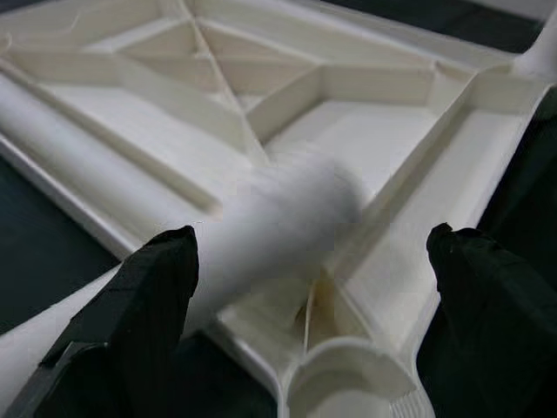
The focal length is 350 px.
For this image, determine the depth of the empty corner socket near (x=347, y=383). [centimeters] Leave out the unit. 14.9
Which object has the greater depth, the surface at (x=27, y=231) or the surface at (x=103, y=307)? surface at (x=27, y=231)
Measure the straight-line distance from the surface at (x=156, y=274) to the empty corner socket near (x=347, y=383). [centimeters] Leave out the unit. 11.1
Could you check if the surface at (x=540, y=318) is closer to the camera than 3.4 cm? no
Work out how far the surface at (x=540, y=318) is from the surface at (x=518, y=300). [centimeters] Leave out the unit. 0.5
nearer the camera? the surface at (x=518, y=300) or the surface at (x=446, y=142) surface at (x=518, y=300)
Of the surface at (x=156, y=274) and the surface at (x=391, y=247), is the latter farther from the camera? yes
